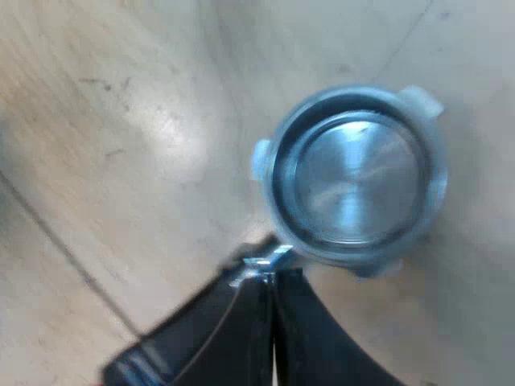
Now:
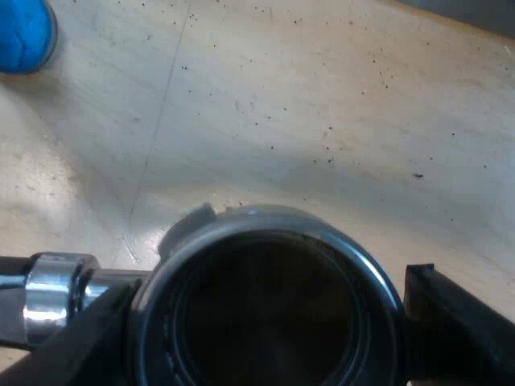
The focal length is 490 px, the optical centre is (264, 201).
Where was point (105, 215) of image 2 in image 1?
[242, 182]
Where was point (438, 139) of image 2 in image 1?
out of view
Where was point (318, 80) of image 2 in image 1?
out of view
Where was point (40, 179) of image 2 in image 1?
[179, 107]
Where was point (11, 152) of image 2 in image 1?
[157, 61]
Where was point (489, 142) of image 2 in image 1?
out of view
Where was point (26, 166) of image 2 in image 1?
[169, 85]
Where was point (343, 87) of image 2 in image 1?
out of view
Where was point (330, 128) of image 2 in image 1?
out of view
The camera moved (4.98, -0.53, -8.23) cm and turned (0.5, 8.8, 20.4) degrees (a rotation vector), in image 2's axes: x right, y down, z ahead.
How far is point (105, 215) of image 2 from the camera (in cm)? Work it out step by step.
In image 1: (242, 182)
Lens distortion: small
Corrected for the turn = (242, 182) rotated by (-0.5, -8.8, -20.4) degrees = (162, 208)
Parallax in x = 162 - 105 = 57 px
Pixels from centre = 162 - 264 = -102 px
Depth = (focal length × move right - pixels from centre × move ahead) / parallax = (490 × 4.98 - (-102) × (-8.23)) / 57 = (2440.2 - 839.46) / 57 = 1600.74 / 57 = 28.1 cm
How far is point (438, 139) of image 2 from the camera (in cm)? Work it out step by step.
In image 1: out of view, so can't triangulate
Estimated depth ≈ 25.8 cm
